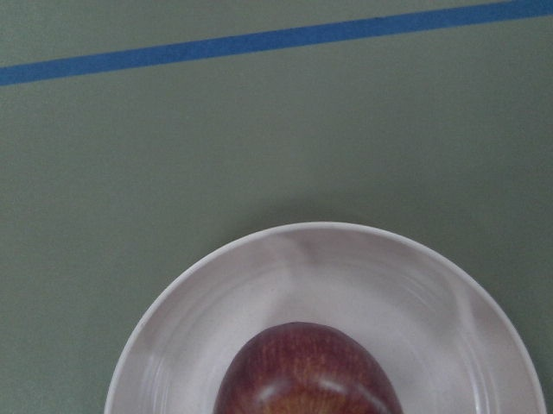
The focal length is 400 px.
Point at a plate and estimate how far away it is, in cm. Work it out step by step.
Position in the image: (389, 285)
Edges: (142, 318), (507, 318)
Size in the image = 507 − 142 = 365 px
Real size ≈ 16.2 cm
Depth = focal length × real size ÷ size in the image = 400 × 16.2 ÷ 365 = 17.8 cm
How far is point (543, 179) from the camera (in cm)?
19.9
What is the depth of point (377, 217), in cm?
20.2
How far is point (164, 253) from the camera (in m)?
0.206
